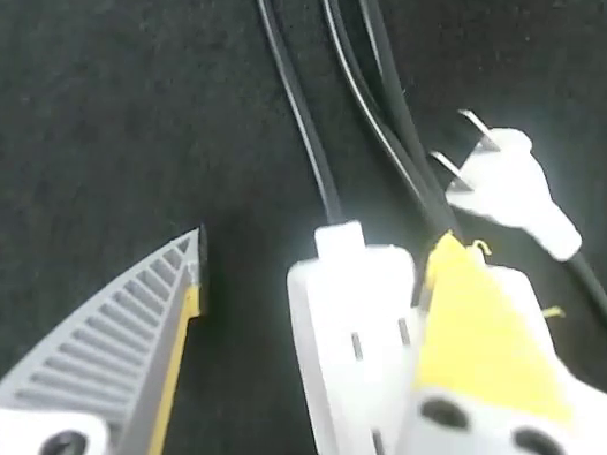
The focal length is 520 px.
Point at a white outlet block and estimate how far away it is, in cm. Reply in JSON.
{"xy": [351, 331], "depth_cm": 10.3}
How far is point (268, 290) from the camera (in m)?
0.124
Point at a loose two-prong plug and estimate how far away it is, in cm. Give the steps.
Pixel: (505, 186)
Endpoints: (495, 223), (531, 153)
Size in pixels = √((531 − 495)² + (223 − 153)²) = 79 px
Physical size ≈ 1.9 cm
Depth = focal length × physical size ÷ size in pixels = 520 × 1.9 ÷ 79 = 12.5 cm
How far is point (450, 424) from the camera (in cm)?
7.3
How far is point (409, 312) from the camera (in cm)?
10.1
